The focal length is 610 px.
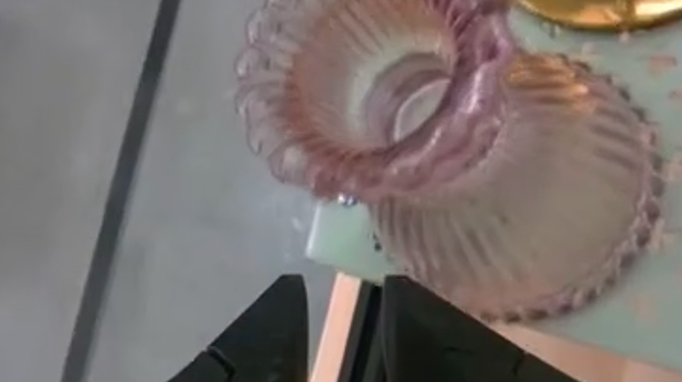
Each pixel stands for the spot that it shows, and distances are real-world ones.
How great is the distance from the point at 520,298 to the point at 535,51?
2.44 inches

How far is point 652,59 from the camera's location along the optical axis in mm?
147

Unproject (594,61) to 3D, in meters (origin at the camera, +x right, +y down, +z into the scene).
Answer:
(0.060, -0.031, 0.151)

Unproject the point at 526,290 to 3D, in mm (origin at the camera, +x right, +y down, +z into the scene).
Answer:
(41, 22, 141)

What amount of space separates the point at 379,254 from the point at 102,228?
162.9 centimetres

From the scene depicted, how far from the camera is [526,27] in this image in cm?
15.9

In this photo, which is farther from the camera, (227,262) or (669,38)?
(227,262)

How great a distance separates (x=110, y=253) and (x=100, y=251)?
41 millimetres

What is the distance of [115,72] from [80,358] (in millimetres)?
813

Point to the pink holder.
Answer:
(473, 132)

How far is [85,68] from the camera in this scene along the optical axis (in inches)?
69.81

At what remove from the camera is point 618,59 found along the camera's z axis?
150 millimetres

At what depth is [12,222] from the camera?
6.032 ft

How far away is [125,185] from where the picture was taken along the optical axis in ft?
5.328

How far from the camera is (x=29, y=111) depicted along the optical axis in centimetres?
187.7

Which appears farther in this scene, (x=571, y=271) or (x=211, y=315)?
(x=211, y=315)

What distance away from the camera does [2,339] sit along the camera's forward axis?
1.781 metres

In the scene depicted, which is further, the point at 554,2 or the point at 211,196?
the point at 211,196
